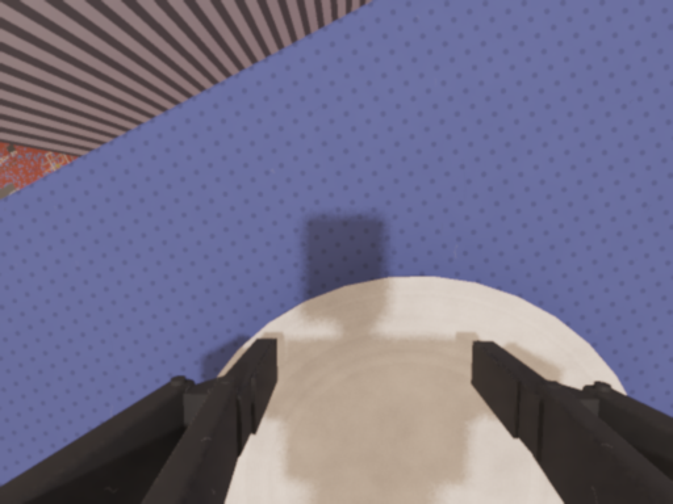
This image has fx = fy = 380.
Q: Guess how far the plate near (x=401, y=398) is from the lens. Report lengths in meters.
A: Approximately 0.207 meters
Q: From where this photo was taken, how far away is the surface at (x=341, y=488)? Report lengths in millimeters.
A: Approximately 215 millimeters
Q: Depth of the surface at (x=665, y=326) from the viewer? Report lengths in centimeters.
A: Approximately 20.2 centimeters
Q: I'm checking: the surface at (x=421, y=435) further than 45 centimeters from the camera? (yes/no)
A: No
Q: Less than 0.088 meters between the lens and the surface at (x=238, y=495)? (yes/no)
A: No
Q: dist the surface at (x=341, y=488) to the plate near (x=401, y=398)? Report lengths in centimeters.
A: Approximately 6.4 centimeters
